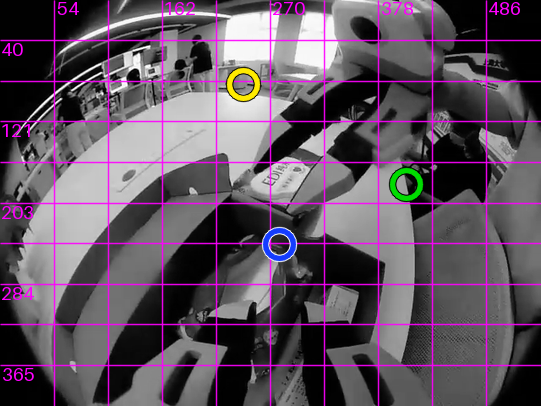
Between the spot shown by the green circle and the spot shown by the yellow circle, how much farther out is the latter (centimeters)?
295.7
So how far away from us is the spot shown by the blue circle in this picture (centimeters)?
16.8
